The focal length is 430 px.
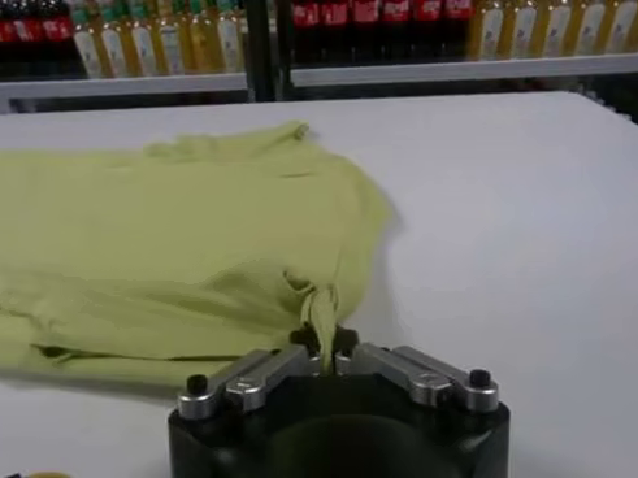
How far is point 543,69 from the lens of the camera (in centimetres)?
102.2

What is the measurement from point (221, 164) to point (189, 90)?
0.750m

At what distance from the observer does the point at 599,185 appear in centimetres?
38.4

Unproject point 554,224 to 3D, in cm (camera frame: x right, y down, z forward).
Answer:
(18.3, -1.2, 33.7)

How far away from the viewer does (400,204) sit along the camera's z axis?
14.61 inches

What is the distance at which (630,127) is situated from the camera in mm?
487

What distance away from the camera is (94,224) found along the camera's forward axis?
35.0cm

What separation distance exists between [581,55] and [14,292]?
1.206 metres

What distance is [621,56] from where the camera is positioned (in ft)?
3.298

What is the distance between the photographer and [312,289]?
10.73 inches

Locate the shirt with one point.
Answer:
(129, 246)

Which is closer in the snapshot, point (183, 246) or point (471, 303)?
point (471, 303)

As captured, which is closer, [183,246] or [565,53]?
[183,246]

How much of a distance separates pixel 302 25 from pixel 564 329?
0.964 metres

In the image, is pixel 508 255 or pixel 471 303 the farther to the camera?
pixel 508 255

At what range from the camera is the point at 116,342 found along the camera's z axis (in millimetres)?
240

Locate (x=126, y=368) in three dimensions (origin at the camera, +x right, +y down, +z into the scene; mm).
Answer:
(-108, 72, 238)

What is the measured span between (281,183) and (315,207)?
2.09 inches
